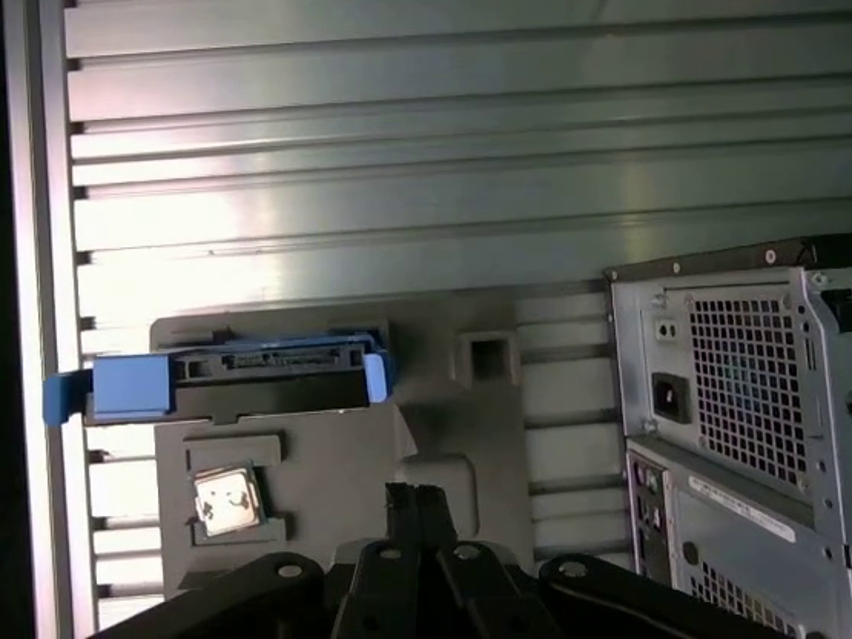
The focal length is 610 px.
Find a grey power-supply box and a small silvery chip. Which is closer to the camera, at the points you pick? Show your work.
Grey power-supply box: pixel (742, 346), depth ≈ 26.7 cm
Small silvery chip: pixel (227, 499), depth ≈ 34.1 cm
Comparison: 26.7 < 34.1
Closer to the camera: grey power-supply box
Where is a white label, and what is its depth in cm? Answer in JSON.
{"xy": [702, 486], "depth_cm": 27.8}
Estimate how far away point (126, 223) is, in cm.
36.7
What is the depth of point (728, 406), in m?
0.277
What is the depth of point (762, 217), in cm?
37.6
